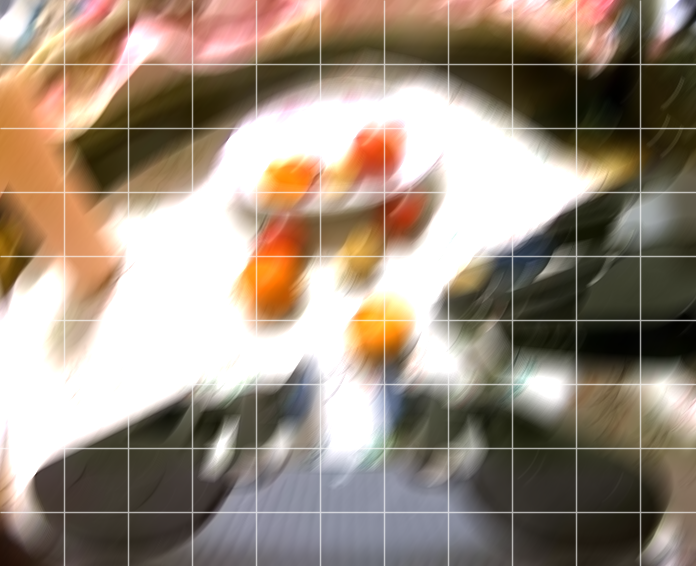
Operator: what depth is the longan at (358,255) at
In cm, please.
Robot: 19.0cm.
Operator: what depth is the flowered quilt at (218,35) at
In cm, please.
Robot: 22.8cm.
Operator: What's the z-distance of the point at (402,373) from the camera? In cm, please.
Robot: 17.1cm.
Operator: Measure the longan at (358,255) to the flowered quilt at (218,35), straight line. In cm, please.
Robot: 27.5cm.
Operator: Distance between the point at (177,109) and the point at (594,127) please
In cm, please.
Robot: 134.1cm.
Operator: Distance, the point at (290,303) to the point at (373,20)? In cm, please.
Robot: 36.2cm.
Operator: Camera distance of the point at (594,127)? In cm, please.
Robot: 84.5cm.
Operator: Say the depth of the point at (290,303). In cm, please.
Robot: 18.6cm.
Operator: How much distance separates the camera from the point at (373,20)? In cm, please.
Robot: 29.1cm.
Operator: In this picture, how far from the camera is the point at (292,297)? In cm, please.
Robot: 18.5cm.
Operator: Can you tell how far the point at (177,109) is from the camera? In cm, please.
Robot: 26.6cm.
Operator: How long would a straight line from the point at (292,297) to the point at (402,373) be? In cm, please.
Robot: 7.5cm.
